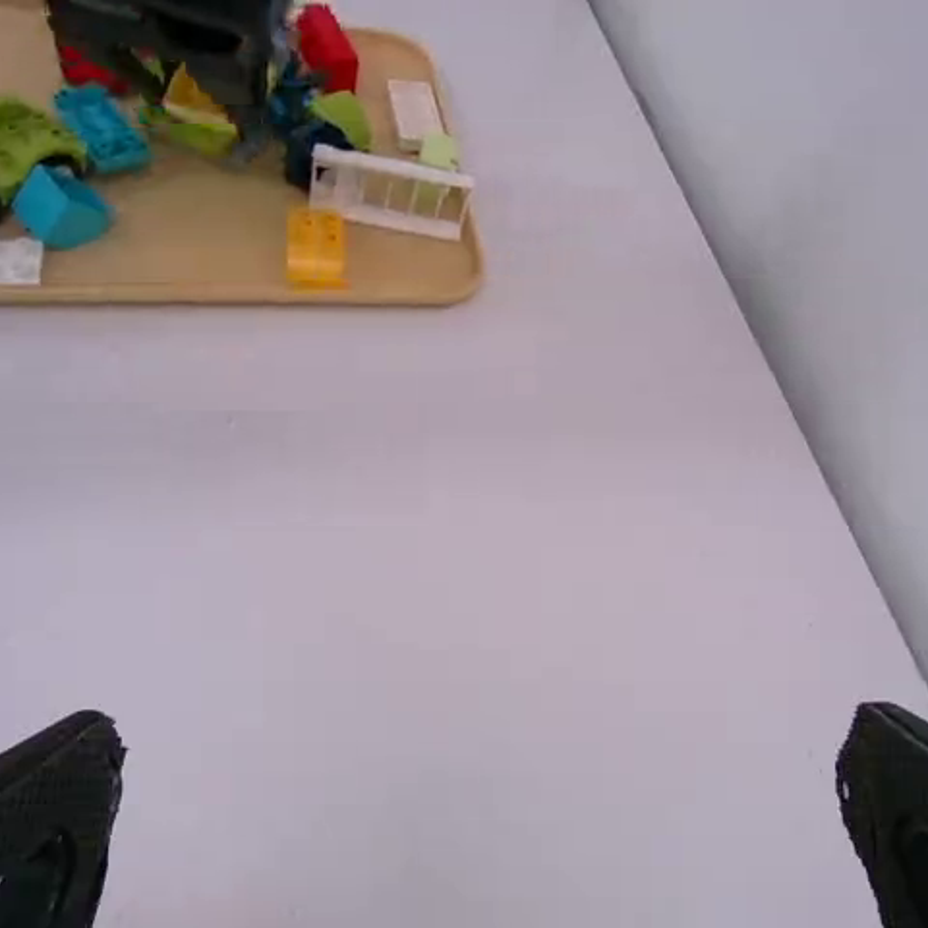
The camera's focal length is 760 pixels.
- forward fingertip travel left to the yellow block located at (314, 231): 15.2 in
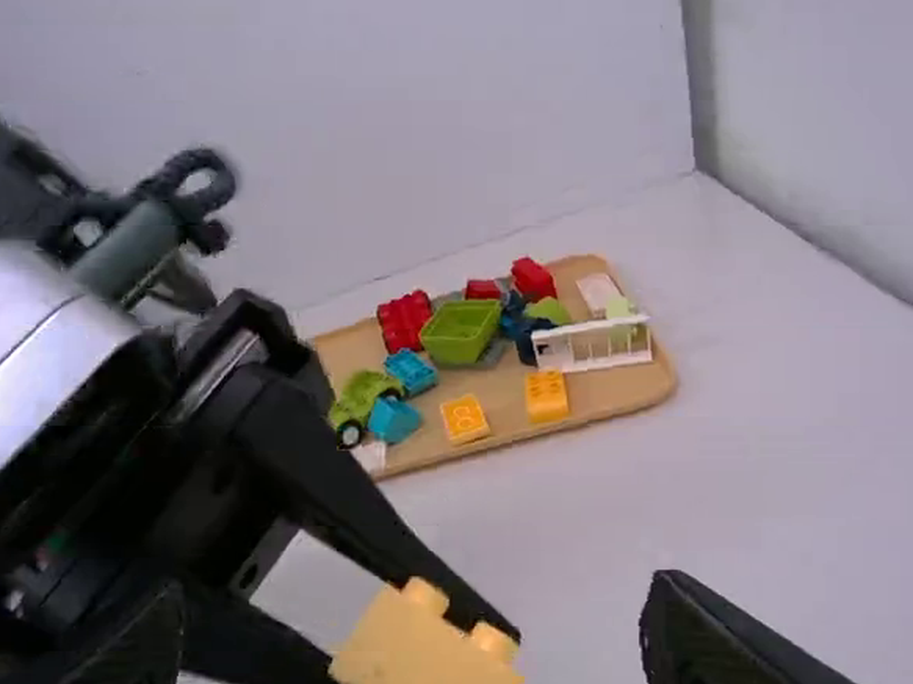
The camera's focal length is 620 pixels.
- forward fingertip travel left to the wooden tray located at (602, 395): 15.1 in
